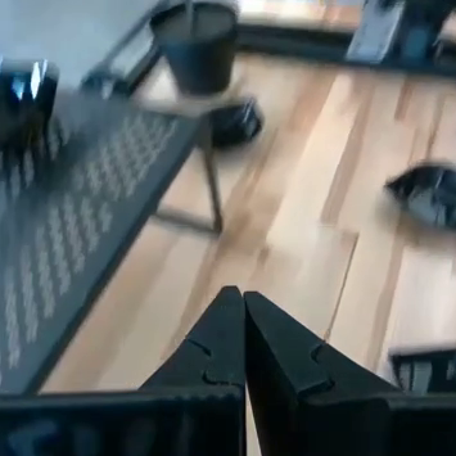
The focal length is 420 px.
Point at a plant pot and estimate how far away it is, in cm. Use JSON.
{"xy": [198, 50], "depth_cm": 51.6}
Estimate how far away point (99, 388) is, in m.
0.362
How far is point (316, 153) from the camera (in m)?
0.495
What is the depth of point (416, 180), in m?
0.426
